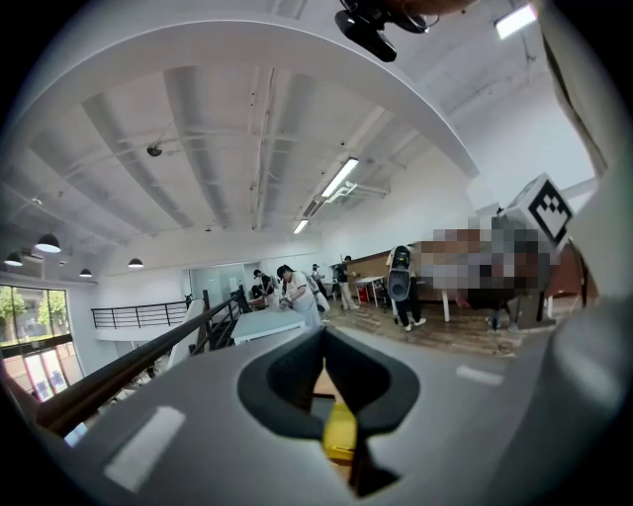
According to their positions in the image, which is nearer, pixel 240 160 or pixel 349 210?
pixel 240 160

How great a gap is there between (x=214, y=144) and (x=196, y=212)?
112.51 inches

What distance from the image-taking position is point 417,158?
2.55 metres

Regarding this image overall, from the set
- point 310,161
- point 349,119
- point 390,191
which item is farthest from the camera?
point 390,191

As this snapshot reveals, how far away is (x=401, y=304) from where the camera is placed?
2.23 m

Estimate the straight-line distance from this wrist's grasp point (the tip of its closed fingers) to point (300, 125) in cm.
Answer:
278.6

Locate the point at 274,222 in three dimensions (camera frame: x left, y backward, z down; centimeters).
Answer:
(179.4, -561.3, -116.5)

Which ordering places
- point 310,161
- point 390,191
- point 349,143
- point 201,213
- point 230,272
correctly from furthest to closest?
point 230,272 > point 201,213 > point 390,191 > point 310,161 > point 349,143

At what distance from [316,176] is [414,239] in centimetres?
267.5

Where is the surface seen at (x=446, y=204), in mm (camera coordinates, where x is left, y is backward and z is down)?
(-2386, -2259, -923)

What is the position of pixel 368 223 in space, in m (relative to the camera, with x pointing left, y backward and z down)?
(-1.378, -4.139, -0.831)

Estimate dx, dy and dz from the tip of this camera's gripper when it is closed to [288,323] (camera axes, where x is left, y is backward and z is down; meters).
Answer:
(0.363, -1.425, 0.733)

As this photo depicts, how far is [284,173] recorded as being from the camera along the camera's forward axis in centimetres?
304.0

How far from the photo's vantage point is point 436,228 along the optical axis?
2.54 metres

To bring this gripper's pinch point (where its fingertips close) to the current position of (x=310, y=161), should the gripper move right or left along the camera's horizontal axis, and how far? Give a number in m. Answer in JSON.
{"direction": "left", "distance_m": 0.222}

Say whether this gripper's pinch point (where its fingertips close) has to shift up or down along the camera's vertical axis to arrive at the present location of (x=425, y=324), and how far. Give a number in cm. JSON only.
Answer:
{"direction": "down", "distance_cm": 115.7}

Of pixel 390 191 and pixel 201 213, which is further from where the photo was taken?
pixel 201 213

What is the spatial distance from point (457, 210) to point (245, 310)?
14.250 ft

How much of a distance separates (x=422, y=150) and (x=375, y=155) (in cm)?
106.0

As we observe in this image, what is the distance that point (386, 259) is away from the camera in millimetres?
3755

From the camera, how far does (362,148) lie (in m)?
2.29

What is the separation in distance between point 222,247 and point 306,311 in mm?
4515

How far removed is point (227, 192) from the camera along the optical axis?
130.56 inches

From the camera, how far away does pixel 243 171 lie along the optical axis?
9.106ft

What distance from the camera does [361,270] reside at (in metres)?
4.64

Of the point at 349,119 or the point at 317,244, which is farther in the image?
the point at 317,244

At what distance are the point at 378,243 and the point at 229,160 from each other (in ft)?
13.17
